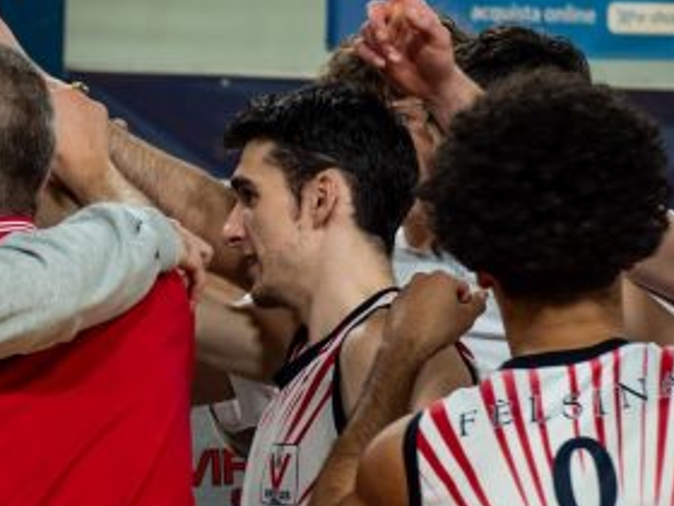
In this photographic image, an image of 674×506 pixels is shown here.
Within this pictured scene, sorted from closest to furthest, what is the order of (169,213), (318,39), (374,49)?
(374,49) → (169,213) → (318,39)

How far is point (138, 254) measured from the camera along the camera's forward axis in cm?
285

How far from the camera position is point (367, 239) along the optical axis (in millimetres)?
3728

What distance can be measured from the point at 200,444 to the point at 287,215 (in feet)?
4.77

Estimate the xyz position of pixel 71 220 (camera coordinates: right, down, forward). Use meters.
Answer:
(-0.35, -0.04, 2.91)

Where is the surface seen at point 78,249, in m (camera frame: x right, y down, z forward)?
(-0.33, 0.00, 2.79)

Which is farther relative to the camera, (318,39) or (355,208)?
(318,39)

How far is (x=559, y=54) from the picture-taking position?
4176 millimetres

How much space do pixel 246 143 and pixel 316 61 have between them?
7.04 meters

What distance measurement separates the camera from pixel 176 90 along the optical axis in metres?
7.38

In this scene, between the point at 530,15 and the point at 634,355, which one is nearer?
the point at 634,355

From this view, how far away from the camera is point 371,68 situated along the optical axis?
4132 mm

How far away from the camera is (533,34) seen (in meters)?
4.20

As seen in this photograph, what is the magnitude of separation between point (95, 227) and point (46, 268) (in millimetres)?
132

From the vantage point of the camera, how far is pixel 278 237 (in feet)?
12.2

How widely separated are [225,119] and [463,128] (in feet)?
14.9

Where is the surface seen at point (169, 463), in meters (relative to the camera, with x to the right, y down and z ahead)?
(-0.22, 0.28, 2.92)

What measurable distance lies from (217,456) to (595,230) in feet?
7.83

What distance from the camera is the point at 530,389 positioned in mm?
2772

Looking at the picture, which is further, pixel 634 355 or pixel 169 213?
pixel 169 213

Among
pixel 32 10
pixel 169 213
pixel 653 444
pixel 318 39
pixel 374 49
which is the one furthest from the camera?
pixel 318 39

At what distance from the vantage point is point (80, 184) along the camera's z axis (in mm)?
3505

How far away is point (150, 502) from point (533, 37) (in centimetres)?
165
